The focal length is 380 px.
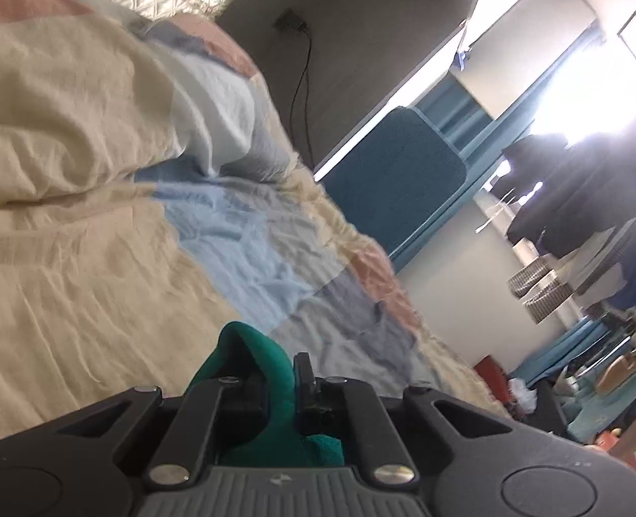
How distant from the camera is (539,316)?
1.778 metres

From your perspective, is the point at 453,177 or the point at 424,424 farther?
the point at 453,177

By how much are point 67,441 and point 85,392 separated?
0.529 ft

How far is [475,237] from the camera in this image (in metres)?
2.277

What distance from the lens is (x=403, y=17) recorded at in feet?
3.596

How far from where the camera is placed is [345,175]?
1400 millimetres

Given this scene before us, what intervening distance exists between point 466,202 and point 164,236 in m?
2.210

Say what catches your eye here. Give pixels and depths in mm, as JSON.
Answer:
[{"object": "teal chair", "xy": [394, 178], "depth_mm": 1369}, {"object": "bed", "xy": [29, 269], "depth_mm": 200}]

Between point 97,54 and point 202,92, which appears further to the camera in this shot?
point 202,92

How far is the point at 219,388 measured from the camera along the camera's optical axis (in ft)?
0.306

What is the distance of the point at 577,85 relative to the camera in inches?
70.69

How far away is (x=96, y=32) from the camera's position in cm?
26.2

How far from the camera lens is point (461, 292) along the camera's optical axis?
2382 millimetres

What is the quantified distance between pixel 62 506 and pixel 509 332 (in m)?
2.759

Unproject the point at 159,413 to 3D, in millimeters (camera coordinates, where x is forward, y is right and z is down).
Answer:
(82, -38, 38)

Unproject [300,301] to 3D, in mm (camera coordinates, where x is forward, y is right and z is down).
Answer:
(478, -22, 54)

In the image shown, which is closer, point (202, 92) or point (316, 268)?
point (202, 92)

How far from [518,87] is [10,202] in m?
2.457
